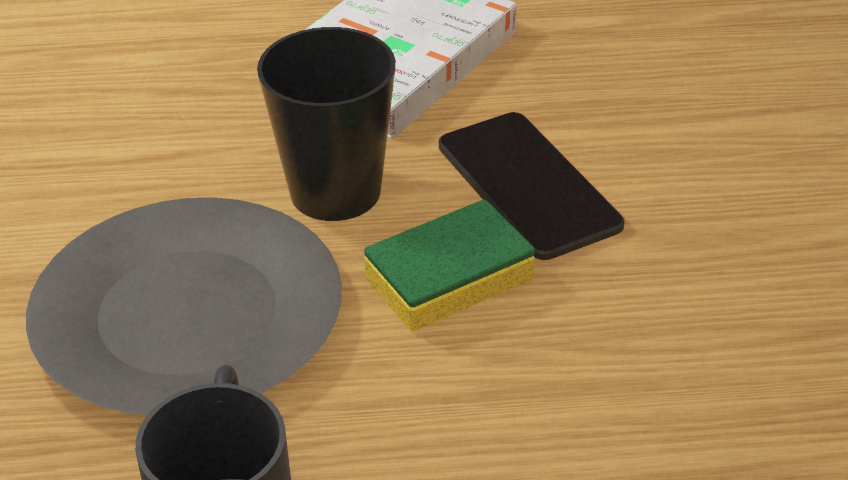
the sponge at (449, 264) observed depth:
0.925 metres
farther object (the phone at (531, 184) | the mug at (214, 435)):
The phone
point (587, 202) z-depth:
0.999 metres
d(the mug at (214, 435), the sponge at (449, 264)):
0.203 metres
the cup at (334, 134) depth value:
0.938 metres
